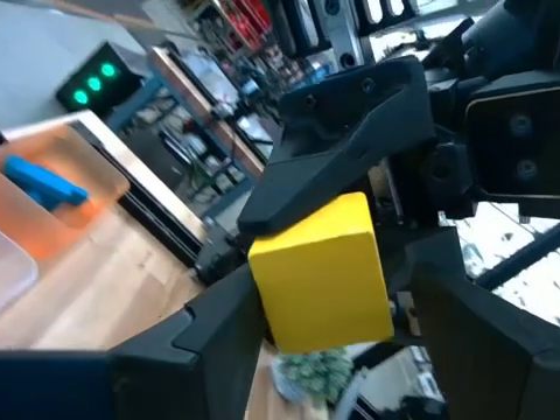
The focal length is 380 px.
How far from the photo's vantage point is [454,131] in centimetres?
16.4

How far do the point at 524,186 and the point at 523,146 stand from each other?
18 millimetres

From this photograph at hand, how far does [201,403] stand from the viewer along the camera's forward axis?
5.8 centimetres

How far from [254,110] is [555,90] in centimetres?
173.3

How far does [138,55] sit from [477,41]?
9.040 feet

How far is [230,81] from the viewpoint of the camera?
1959mm

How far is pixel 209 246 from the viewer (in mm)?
793

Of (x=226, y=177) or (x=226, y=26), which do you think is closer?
(x=226, y=177)

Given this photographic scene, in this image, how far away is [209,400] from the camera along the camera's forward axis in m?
0.06

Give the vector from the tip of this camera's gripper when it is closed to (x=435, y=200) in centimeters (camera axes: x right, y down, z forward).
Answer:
(4.9, -2.5, 5.4)

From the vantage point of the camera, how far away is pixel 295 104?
0.548ft

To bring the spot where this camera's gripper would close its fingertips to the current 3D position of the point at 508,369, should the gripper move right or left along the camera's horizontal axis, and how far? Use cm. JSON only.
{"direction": "right", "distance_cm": 1.9}

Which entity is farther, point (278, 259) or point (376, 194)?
point (376, 194)

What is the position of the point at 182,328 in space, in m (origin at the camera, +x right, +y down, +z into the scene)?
(-0.017, 0.021, 0.068)

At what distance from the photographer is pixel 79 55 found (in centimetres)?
288.8

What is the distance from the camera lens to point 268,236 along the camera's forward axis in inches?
4.21

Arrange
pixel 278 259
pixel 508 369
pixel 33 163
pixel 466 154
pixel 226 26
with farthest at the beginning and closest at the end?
pixel 226 26 > pixel 33 163 > pixel 466 154 > pixel 278 259 > pixel 508 369

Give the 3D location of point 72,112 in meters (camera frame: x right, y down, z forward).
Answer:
(-1.220, -0.577, 2.342)

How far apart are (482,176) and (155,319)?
0.52 meters

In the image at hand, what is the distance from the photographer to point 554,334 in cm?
6.1

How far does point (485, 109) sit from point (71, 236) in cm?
48.1

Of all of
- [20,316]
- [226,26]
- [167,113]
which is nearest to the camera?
[20,316]

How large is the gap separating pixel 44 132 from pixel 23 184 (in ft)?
0.29

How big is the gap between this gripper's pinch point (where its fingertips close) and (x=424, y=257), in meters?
0.06

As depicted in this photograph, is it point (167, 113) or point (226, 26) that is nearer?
point (167, 113)

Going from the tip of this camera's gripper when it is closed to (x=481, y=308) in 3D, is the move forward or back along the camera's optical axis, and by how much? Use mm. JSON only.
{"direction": "back", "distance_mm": 37}

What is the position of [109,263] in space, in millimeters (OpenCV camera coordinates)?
(-247, 77, 571)
